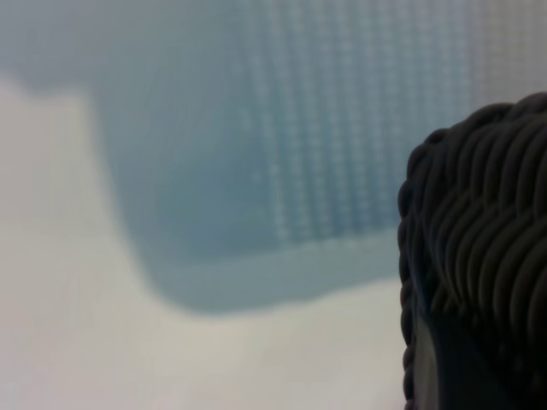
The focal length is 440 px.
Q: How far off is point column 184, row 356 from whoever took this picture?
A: That's 0.257 m.
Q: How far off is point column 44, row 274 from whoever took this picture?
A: That's 0.219 m.
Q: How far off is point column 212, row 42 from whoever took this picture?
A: That's 0.225 m.
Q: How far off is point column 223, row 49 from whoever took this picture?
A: That's 0.227 m.
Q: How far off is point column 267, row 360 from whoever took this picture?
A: That's 0.279 m.
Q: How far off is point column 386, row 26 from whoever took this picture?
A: That's 0.260 m.
